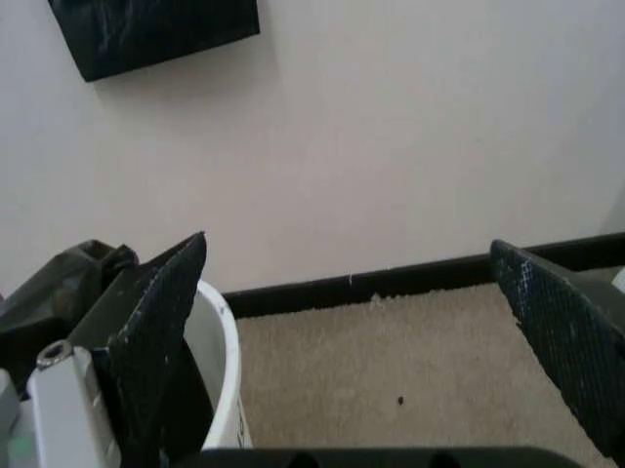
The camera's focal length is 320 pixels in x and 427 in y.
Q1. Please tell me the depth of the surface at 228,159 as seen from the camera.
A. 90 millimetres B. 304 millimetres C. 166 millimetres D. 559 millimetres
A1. D.

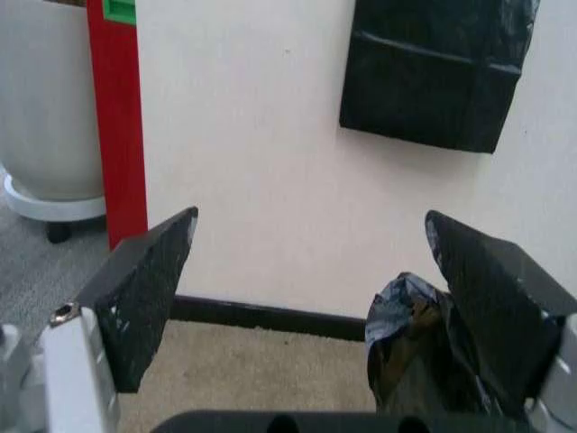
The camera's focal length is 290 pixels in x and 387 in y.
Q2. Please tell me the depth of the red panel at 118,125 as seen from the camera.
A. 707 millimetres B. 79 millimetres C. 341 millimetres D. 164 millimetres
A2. A.

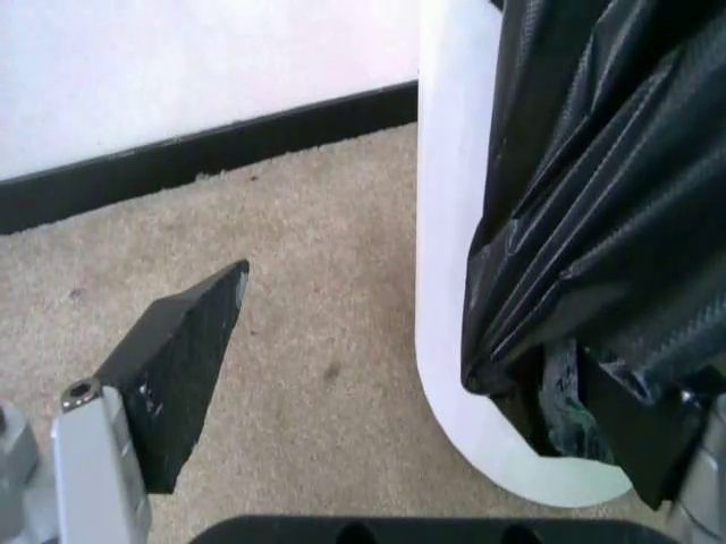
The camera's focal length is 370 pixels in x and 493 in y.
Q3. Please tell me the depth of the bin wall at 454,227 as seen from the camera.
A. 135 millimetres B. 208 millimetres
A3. B.

